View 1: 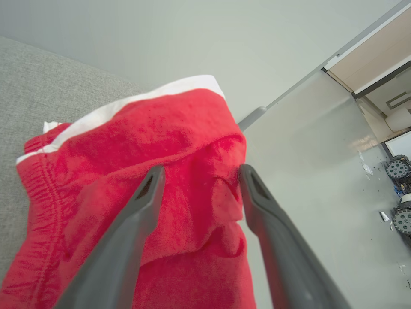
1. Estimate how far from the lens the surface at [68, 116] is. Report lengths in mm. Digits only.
185
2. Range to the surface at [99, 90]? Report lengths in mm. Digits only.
223
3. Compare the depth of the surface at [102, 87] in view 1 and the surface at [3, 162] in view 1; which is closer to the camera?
surface at [3, 162] in view 1
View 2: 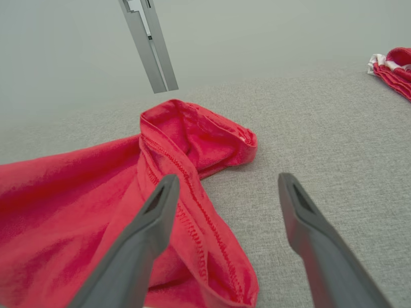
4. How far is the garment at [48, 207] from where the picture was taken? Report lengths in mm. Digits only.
213
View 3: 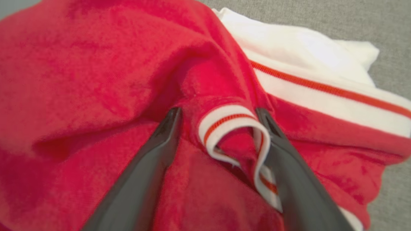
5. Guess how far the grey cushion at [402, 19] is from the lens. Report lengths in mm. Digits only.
111
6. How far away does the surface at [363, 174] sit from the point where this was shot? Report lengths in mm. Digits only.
82
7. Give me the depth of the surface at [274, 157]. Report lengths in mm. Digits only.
77
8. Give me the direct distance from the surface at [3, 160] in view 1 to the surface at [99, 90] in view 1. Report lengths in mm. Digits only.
115
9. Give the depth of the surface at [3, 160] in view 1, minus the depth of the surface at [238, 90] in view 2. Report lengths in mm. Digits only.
-225
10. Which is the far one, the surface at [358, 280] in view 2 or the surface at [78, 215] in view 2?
surface at [78, 215] in view 2
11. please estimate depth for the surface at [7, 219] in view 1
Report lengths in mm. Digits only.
128
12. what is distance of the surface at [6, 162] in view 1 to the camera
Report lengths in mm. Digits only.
140
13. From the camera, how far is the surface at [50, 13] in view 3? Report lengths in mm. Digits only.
80
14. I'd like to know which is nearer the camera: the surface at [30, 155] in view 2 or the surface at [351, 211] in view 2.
surface at [351, 211] in view 2
